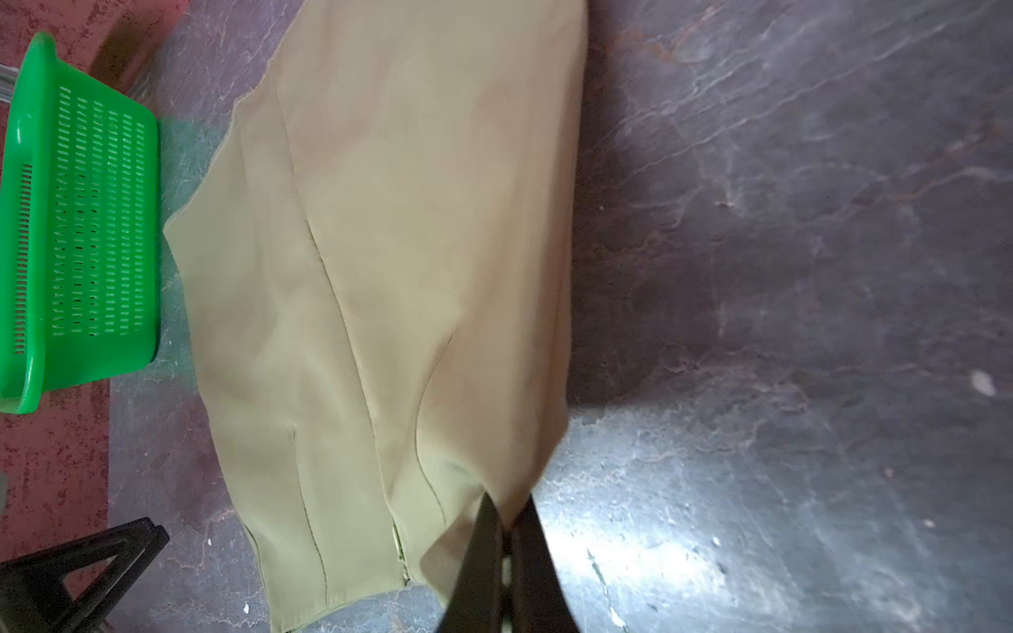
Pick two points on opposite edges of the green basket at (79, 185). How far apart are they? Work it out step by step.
True size ≈ 31.2 cm
Edges: (78, 70), (78, 383)
Size in pixels = 383 - 70 = 313 px
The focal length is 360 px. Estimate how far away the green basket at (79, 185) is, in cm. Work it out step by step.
Distance = focal length · true size / size in pixels = 360 · 31.2 / 313 = 35.9 cm
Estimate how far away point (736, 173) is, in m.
0.130
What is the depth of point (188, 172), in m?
0.397
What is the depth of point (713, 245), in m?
0.133
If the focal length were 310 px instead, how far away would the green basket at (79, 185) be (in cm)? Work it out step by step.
Distance = focal length · true size / size in pixels = 310 · 31.2 / 313 = 30.9 cm
